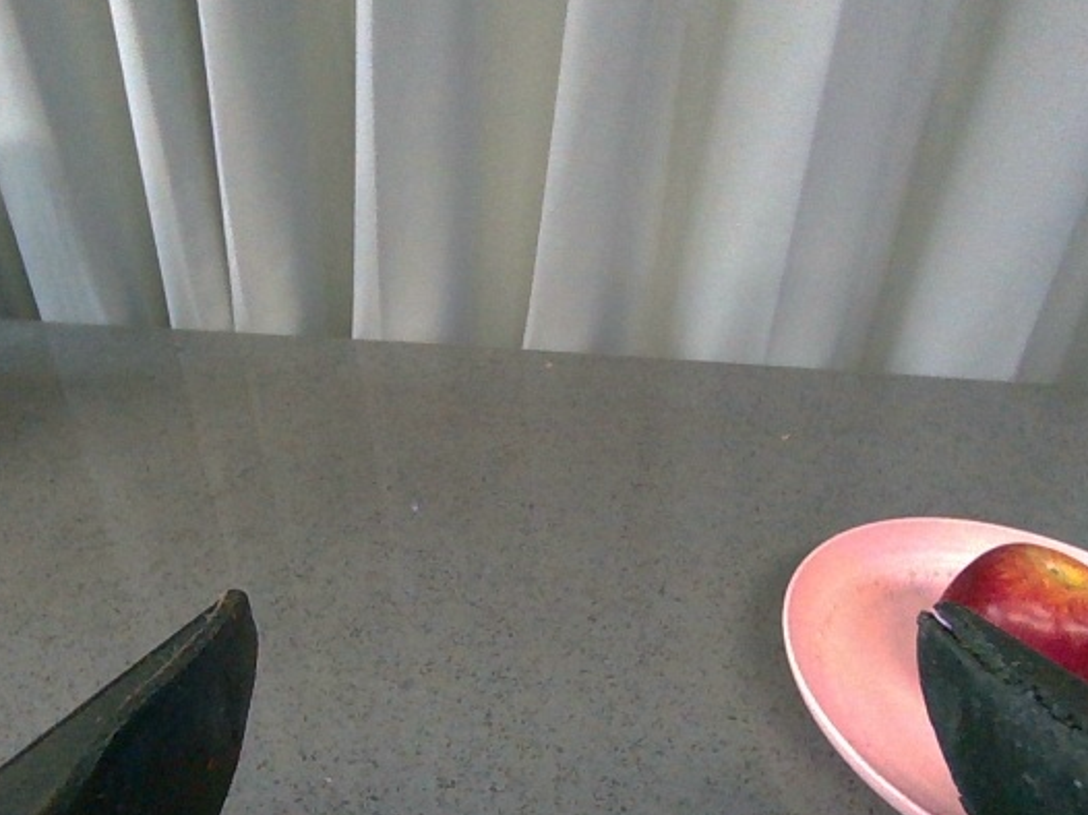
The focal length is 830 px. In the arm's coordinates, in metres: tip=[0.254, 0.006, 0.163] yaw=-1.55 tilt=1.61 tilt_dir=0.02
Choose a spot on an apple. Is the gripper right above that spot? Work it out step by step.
Apple: at (1045, 596)
Going straight down, the gripper lands: below the picture
Error right in the picture ~ 0.231 m
Error up in the picture ~ 0.205 m
Picture right, in the arm's axes = (cos(yaw), sin(yaw)) = (cos(-1.55), sin(-1.55)) = (0.021, -1.000)
Picture up, in the arm's axes = (-sin(yaw), cos(yaw)) = (1.000, 0.021)
Move = error right * picture right + error up * picture up = 0.231 * (0.021, -1.000) + 0.205 * (1.000, 0.021) = (0.210, -0.227) m
Target = tip + move = (0.254, 0.006) + (0.210, -0.227) = (0.464, -0.221) m
Distance to move = sqrt(0.210**2 + (-0.227)**2) = 0.309 m
Lined up (within 0.02 m)? 0.309 >= 0.02, so no
